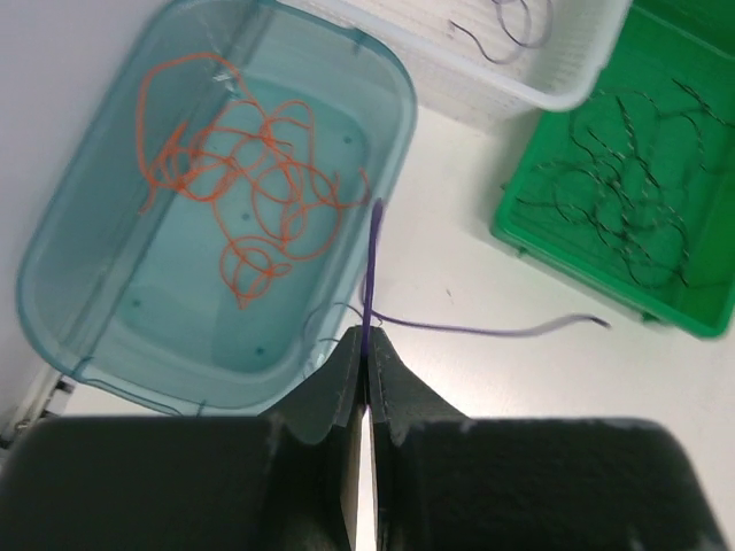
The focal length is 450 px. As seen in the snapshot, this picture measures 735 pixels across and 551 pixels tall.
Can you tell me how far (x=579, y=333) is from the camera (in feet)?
1.541

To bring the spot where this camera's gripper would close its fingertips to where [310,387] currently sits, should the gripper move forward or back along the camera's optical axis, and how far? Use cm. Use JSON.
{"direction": "back", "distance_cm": 5.8}

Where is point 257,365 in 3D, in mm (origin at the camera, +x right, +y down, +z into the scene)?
(-109, 80, 436)

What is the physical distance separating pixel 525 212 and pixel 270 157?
10.85 inches

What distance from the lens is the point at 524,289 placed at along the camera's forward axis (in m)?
0.472

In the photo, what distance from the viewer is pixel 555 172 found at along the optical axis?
1.613ft

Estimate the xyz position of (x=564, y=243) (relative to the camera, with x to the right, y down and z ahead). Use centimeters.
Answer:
(20.8, -4.1, 48.0)

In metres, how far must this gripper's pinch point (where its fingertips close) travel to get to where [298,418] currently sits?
0.076

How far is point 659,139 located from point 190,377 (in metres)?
0.570

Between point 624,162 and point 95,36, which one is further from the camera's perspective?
point 624,162

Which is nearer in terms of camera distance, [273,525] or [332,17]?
[273,525]

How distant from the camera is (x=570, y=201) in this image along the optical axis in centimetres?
48.8

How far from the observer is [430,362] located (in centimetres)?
45.2

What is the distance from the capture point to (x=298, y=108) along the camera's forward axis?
0.477 meters

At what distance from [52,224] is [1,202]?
0.112ft

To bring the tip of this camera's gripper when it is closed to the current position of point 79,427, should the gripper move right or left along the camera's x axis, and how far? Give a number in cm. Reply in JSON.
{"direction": "left", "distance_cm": 1.9}

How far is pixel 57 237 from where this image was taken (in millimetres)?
362

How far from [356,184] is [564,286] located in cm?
24.5

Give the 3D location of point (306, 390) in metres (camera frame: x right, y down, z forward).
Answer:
(-0.013, 0.022, 0.090)

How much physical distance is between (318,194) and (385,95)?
11.6 cm

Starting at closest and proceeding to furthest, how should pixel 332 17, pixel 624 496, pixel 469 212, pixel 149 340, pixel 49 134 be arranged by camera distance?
pixel 624 496 < pixel 49 134 < pixel 332 17 < pixel 149 340 < pixel 469 212

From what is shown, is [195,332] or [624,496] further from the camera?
[195,332]

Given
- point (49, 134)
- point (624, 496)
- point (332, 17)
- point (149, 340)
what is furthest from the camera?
point (149, 340)

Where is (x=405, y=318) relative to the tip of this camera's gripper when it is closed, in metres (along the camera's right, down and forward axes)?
(0.038, 0.019, 0.307)

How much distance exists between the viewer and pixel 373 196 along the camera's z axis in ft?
1.281

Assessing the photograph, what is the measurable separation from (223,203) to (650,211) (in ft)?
1.511

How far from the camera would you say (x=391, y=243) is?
46.7 cm
